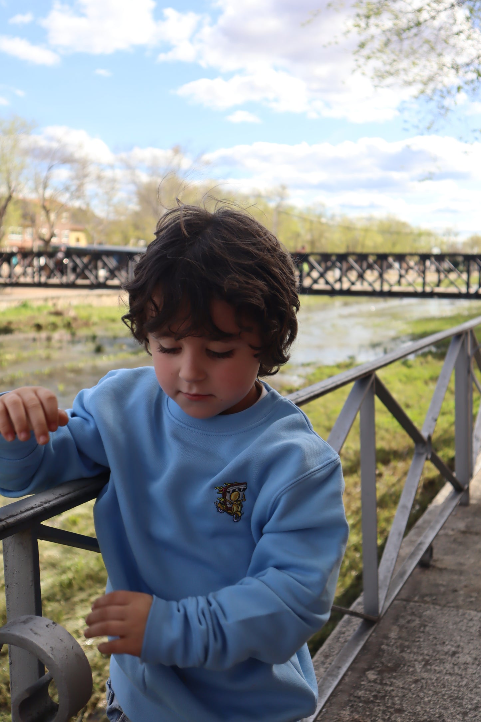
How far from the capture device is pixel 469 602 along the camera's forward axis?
2465 millimetres

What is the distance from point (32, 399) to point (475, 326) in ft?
9.98

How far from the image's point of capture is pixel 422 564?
9.12ft

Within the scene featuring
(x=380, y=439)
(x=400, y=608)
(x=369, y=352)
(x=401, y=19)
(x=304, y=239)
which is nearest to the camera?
(x=400, y=608)

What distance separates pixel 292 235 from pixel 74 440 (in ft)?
246

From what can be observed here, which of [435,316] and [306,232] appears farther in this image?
[306,232]

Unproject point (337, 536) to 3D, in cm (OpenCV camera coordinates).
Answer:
(13, 24, 85)

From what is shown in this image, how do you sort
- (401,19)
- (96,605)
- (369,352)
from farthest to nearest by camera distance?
(369,352) → (401,19) → (96,605)

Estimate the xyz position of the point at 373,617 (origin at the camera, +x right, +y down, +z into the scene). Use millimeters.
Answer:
(478, 922, 2217)

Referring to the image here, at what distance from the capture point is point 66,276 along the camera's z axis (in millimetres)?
33312

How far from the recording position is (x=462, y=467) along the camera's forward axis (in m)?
3.52

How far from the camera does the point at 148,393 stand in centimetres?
105

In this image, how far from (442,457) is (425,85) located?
980cm

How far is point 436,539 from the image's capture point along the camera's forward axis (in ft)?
10.1

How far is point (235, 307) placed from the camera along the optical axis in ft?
3.00

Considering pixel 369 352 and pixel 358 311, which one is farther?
pixel 358 311

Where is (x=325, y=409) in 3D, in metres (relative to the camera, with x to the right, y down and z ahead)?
(1.20, 0.68, 8.67)

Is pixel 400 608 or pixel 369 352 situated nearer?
pixel 400 608

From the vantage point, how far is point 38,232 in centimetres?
4781

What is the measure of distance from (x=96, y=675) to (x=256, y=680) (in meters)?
2.43

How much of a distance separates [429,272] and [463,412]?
33848 millimetres

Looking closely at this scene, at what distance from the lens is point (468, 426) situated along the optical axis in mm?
3494

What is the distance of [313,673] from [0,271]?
36.1 meters
